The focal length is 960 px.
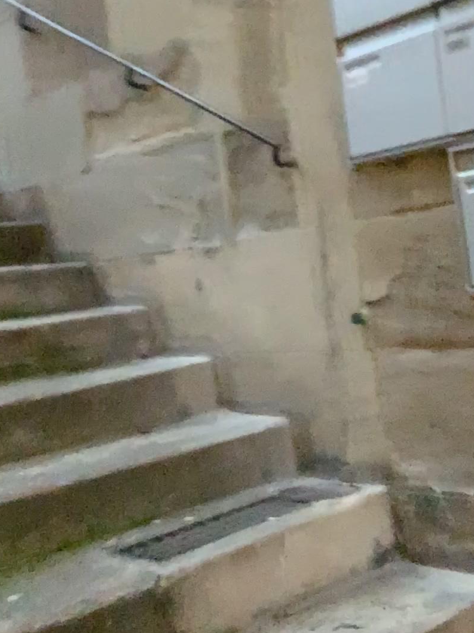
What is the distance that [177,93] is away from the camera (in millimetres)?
2915

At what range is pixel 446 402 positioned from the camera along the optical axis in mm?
2274

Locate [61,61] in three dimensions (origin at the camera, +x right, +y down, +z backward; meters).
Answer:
(-0.64, -0.93, -3.43)

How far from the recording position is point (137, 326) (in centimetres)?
295

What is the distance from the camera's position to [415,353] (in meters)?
2.33

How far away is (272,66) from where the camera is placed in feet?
8.52

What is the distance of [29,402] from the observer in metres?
2.45

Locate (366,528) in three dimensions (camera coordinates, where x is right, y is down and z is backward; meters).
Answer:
(0.30, 0.49, -2.33)

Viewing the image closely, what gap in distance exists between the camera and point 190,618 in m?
1.95

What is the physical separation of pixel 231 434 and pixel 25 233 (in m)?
1.37

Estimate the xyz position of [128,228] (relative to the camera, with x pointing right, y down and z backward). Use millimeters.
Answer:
(-364, -295, -3201)

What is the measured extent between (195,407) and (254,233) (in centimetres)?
52

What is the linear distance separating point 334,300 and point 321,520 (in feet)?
1.86

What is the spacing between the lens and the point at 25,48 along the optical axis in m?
3.60

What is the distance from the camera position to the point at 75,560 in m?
1.97
